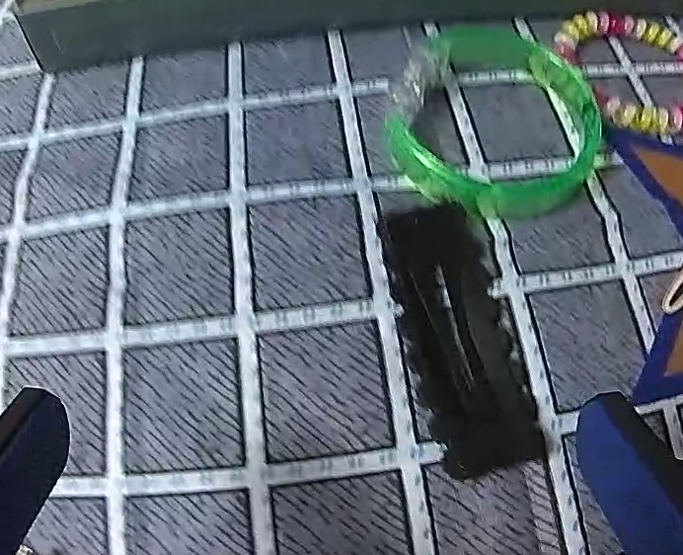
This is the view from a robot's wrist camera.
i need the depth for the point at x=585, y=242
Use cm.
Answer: 18.4
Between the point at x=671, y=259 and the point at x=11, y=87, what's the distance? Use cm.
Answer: 26.3
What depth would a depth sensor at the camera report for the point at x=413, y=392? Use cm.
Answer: 16.3
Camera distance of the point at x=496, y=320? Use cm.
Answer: 17.1
